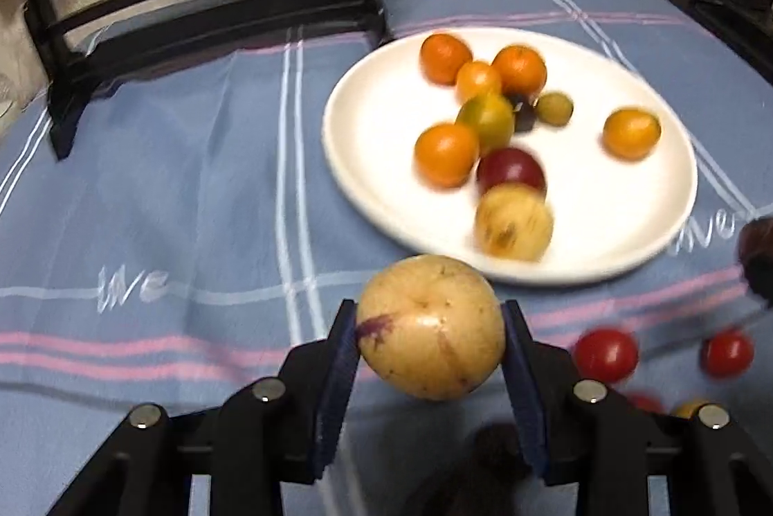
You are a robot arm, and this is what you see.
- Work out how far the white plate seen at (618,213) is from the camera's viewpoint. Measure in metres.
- About 0.254 metres.
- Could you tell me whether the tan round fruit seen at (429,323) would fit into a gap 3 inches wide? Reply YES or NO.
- YES.
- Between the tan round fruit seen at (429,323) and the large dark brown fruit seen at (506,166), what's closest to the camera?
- The tan round fruit.
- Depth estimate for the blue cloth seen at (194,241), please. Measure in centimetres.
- About 23.6 centimetres.
